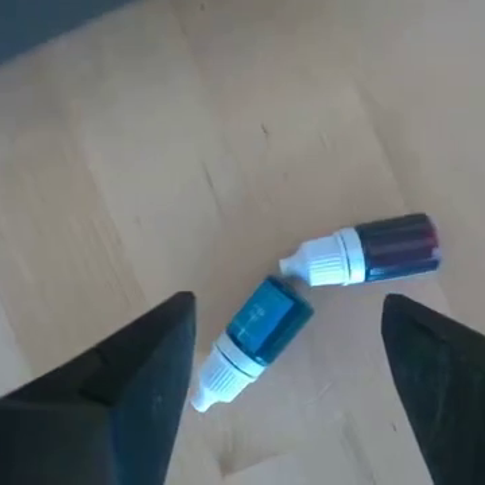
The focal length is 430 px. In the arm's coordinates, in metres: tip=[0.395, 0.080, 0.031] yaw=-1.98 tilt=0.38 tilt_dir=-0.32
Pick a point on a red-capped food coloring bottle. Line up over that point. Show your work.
Red-capped food coloring bottle: at (383, 249)
Going straight down, the gripper lands at: (291, 308)
Error right in the image ≈ 0.028 m
Error up in the image ≈ 0.016 m
Image right, in the arm's axes = (cos(yaw), sin(yaw)) = (cos(-1.98), sin(-1.98)) = (-0.398, -0.917)
Image up, in the arm's axes = (-sin(yaw), cos(yaw)) = (0.917, -0.398)
Move = error right × image right + error up × image up = 0.028 × (-0.398, -0.917) + 0.016 × (0.917, -0.398) = (0.004, -0.032) m
Target = tip + move = (0.395, 0.080) + (0.004, -0.032) = (0.399, 0.048) m
Distance to move = √(0.004² + (-0.032)²) = 0.032 m
Lined up already (within 0.02 m)? 0.032 ≥ 0.02, so no
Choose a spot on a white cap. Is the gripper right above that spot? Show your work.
White cap: at (231, 369)
Going straight down, the gripper lands at: (291, 308)
Error right in the image ≈ -0.017 m
Error up in the image ≈ -0.018 m
Image right, in the arm's axes = (cos(yaw), sin(yaw)) = (cos(-1.98), sin(-1.98)) = (-0.398, -0.917)
Image up, in the arm's axes = (-sin(yaw), cos(yaw)) = (0.917, -0.398)
Move = error right × image right + error up × image up = -0.017 × (-0.398, -0.917) + (-0.018) × (0.917, -0.398) = (-0.010, 0.023) m
Target = tip + move = (0.395, 0.080) + (-0.010, 0.023) = (0.385, 0.103) m
Distance to move = √((-0.010)² + 0.023²) = 0.025 m
Lined up (within 0.02 m)? 0.025 ≥ 0.02, so no
